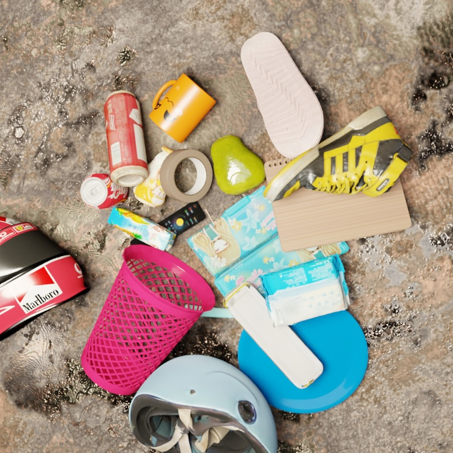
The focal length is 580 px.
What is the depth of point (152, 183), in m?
1.02
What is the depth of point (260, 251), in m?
1.00
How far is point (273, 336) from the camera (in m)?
0.98
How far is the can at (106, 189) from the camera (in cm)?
106.0
